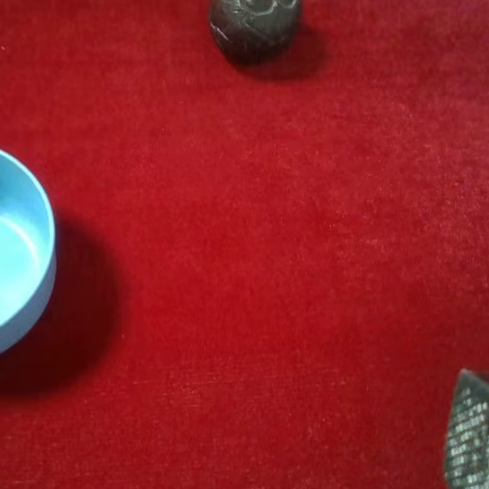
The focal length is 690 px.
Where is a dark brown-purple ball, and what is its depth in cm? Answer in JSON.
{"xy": [253, 12], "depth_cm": 41.8}
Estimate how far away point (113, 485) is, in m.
0.347
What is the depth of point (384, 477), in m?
0.355
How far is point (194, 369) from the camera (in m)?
0.373
